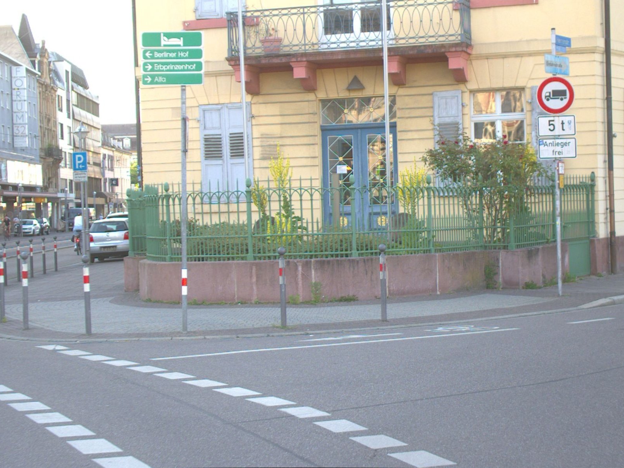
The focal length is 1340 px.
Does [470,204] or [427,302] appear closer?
[427,302]

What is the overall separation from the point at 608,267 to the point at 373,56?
6.03 metres

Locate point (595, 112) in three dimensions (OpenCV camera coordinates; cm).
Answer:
(538, -229, 2543)

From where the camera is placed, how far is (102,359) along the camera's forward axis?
13514 millimetres

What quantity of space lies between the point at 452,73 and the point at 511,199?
4.46m

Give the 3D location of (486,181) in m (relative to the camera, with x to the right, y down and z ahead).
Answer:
(2.91, -0.87, 22.41)

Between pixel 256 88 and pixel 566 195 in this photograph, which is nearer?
pixel 566 195

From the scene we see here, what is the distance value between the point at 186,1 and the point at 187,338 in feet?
44.7

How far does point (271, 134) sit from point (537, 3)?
5904 mm

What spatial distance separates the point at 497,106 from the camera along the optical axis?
29.9m

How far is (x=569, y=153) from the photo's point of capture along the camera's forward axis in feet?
67.8

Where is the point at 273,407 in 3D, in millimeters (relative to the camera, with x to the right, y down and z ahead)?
(-287, 1292, 9998)

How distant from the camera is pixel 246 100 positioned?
27436 millimetres

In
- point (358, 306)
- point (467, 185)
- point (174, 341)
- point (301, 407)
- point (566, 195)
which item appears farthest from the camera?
point (566, 195)

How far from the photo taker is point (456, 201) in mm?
26257

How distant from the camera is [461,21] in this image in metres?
26.1

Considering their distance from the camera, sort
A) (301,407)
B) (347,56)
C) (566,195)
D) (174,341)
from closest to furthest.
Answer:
(301,407)
(174,341)
(566,195)
(347,56)

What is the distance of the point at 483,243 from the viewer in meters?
22.2

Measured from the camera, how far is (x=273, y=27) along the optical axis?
27117mm

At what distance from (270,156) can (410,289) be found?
778 cm

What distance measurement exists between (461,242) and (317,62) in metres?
6.13

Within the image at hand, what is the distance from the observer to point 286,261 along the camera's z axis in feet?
65.2

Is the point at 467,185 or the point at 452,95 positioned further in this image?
the point at 452,95
